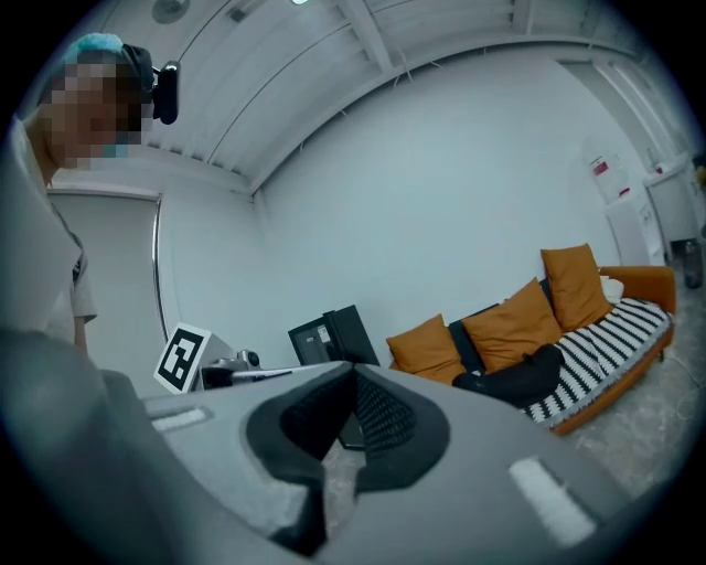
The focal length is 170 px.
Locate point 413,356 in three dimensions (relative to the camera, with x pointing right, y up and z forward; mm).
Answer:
(350, -456, 944)

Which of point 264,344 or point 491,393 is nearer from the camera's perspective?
point 491,393

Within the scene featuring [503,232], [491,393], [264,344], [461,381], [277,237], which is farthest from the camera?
[277,237]

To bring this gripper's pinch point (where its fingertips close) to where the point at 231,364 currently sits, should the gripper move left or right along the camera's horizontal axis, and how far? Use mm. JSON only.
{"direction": "left", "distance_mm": 110}

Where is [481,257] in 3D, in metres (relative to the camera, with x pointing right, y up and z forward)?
(0.808, 0.160, 0.923)

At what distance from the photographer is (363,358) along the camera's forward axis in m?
1.120

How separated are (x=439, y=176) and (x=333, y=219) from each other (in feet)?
2.892

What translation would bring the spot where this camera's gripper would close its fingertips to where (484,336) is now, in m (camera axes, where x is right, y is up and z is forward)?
(0.721, -0.244, 0.662)

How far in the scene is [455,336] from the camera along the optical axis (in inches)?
36.78

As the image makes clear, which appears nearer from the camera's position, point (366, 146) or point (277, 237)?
point (366, 146)

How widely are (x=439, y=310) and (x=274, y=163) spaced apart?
2048 mm

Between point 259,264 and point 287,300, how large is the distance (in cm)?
46.4

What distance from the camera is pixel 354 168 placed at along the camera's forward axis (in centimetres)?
123.9

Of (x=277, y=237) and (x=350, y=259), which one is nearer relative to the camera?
(x=350, y=259)

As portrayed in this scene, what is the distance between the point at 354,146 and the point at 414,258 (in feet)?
3.646

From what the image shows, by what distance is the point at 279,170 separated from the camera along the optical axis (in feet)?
5.280

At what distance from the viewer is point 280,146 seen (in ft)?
4.324

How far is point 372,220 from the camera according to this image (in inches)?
47.86

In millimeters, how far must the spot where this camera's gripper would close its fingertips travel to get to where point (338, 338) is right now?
916

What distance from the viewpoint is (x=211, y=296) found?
1.029m

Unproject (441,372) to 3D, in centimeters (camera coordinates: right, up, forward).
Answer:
(48.7, -51.1, 82.1)

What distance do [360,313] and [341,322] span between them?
272 millimetres

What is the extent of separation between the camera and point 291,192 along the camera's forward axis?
5.043 ft

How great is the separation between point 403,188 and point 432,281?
70.6 cm

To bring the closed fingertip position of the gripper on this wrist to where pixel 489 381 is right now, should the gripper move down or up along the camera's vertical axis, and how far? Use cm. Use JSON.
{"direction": "down", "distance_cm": 36.4}

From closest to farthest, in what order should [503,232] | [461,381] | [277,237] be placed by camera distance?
[461,381] < [503,232] < [277,237]

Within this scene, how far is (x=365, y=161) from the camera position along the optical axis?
119.4 cm
